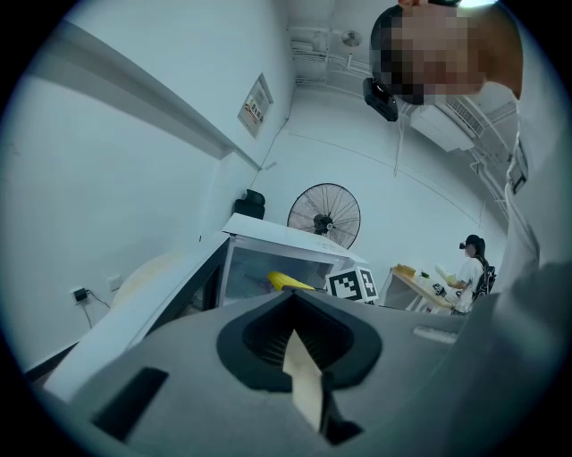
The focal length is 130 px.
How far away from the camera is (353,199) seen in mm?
1185

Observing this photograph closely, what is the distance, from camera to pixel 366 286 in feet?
0.676

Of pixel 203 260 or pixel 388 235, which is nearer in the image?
pixel 203 260

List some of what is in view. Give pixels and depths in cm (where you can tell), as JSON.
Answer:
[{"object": "person", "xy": [469, 267]}, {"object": "standing fan", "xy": [324, 214], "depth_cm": 128.5}, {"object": "corn", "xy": [290, 282], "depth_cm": 32.5}]

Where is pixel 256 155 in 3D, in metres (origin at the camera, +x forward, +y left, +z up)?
(1.427, 0.357, 0.820)

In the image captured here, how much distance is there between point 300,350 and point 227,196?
53.16 inches

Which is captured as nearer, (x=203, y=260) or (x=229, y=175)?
(x=203, y=260)

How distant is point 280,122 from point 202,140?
121.0 cm

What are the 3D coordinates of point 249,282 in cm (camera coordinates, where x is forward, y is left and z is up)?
(44.9, 13.5, -19.8)

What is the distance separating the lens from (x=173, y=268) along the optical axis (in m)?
0.104

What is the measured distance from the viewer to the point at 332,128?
1577 millimetres

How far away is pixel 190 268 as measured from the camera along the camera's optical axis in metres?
0.117

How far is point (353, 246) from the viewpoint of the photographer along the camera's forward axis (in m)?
1.717

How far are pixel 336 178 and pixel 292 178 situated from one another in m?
0.576

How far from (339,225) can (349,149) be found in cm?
112.3

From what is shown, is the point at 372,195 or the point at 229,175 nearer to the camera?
the point at 229,175

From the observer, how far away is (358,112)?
1.477 metres

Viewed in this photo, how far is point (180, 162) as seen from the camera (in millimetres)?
736
